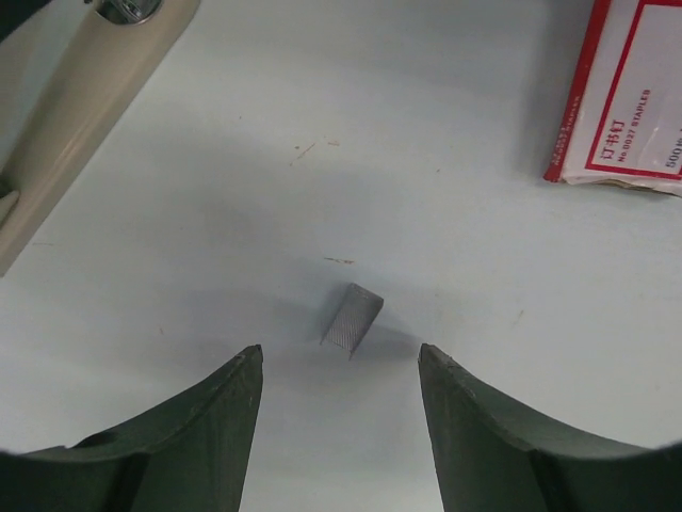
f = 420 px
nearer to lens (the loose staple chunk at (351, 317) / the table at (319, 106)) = table
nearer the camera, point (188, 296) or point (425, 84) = point (425, 84)
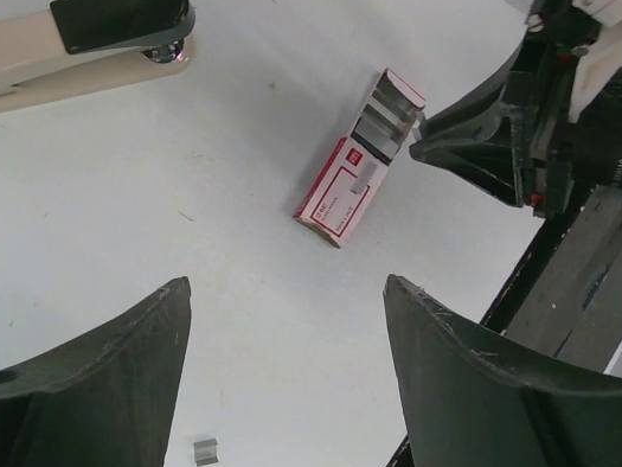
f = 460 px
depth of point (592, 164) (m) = 0.220
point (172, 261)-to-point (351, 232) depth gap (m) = 0.044
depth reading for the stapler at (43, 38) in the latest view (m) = 0.213
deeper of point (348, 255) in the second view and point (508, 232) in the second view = point (508, 232) in the second view
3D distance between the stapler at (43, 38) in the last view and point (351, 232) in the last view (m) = 0.211
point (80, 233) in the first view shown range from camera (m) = 0.157
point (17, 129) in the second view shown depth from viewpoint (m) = 0.250
